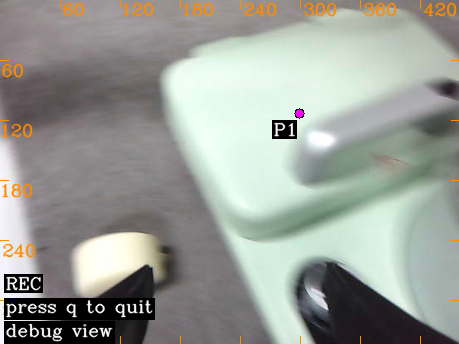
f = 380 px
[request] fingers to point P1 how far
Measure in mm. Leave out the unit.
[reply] 193
